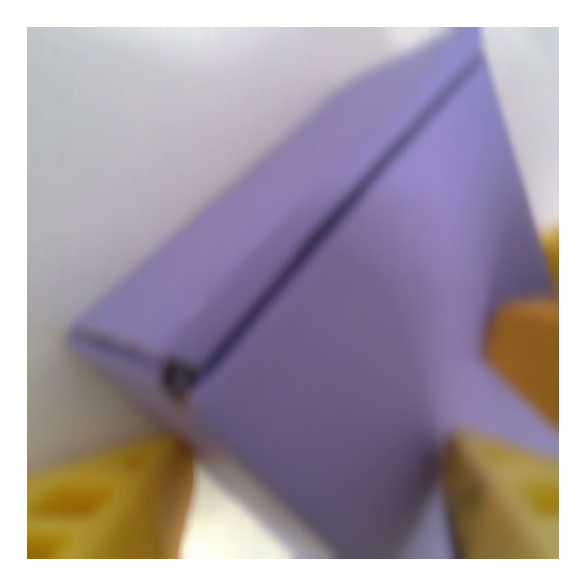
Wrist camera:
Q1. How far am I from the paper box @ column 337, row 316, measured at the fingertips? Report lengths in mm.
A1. The paper box @ column 337, row 316 is 34 mm away.

